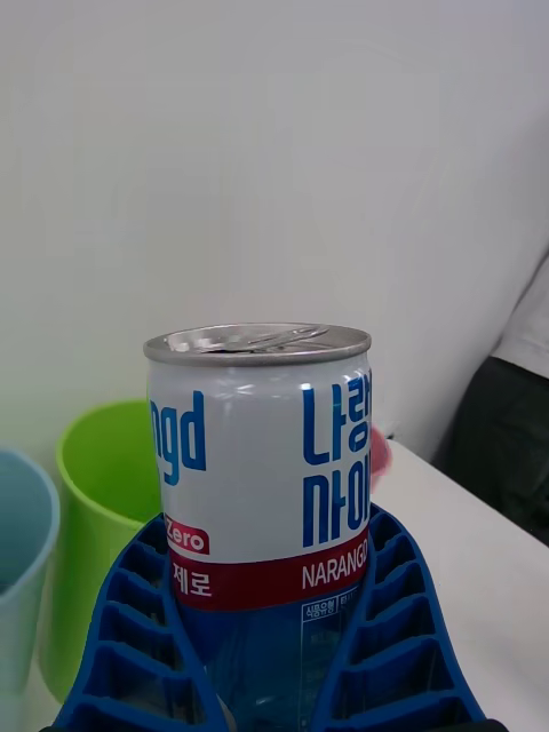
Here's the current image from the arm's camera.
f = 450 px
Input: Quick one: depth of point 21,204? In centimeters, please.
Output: 36.8
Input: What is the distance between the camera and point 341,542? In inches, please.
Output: 3.8
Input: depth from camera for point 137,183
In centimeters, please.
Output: 42.0
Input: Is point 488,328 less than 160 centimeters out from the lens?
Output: Yep.
